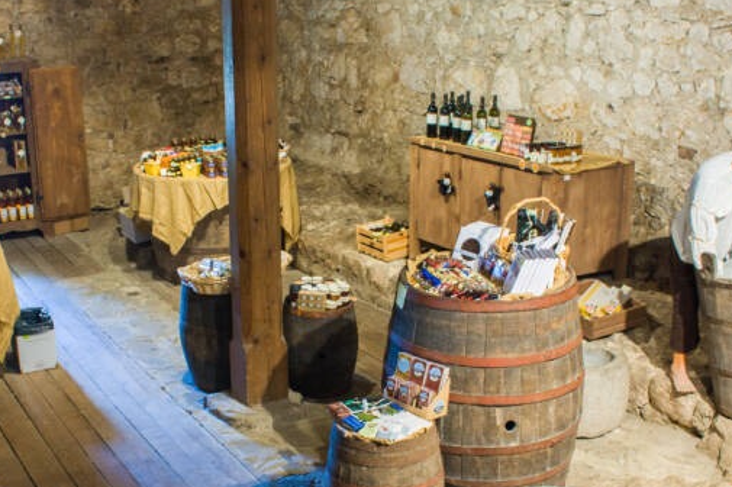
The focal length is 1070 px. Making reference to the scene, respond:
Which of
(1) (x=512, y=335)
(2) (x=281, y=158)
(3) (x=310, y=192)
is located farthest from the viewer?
(3) (x=310, y=192)

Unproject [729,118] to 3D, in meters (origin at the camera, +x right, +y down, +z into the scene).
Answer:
(2.12, -0.73, 6.40)

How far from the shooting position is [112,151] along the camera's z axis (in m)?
10.5

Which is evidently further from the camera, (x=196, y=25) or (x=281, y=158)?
(x=196, y=25)

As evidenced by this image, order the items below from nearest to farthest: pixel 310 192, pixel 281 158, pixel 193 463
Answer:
pixel 193 463 → pixel 281 158 → pixel 310 192

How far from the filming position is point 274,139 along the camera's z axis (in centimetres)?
587

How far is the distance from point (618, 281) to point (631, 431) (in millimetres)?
1427

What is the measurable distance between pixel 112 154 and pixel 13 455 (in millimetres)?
5419

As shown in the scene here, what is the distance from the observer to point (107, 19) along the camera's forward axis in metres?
10.2

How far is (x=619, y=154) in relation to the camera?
23.3ft

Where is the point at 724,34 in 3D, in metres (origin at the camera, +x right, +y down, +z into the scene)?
(2.06, -1.20, 6.37)

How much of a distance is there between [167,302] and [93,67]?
10.9 feet

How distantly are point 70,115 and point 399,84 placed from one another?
302 centimetres

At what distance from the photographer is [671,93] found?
6720 millimetres

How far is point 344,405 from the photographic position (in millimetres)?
4597

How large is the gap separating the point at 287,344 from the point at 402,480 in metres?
2.00

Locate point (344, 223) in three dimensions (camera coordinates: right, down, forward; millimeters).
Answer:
(-184, -161, 8956)

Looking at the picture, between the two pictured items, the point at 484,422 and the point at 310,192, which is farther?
the point at 310,192

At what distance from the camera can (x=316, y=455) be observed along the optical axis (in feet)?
18.2

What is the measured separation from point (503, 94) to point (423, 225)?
3.74 feet

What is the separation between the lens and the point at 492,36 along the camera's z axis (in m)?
7.97

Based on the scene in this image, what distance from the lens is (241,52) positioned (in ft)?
18.6

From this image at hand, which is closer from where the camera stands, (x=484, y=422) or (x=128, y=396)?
(x=484, y=422)
